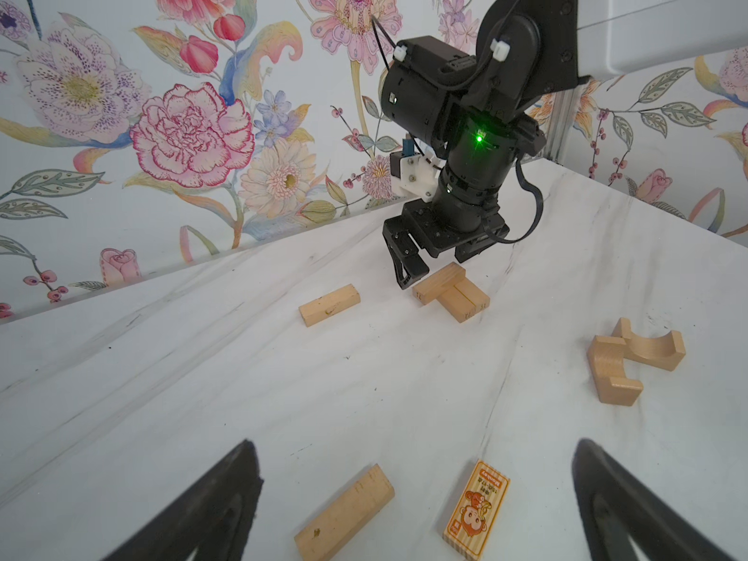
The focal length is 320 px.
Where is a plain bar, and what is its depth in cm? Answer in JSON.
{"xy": [344, 516], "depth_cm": 24.5}
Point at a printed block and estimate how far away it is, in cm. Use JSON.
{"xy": [477, 511], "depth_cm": 24.4}
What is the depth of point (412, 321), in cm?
40.7
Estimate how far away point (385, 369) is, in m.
0.356
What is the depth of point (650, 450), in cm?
28.8
